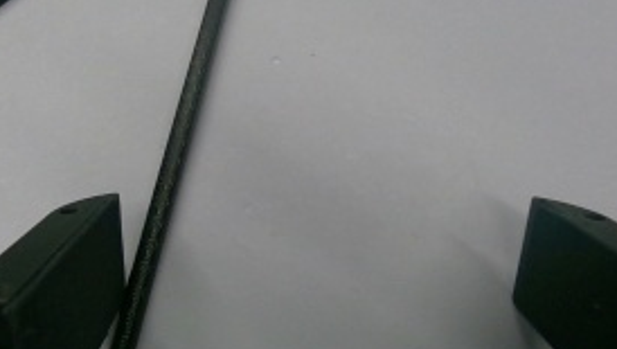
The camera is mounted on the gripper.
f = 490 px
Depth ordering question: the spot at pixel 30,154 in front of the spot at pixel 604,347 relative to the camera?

no

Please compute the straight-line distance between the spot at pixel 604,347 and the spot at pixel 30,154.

12.1cm

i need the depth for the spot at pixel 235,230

11.1cm

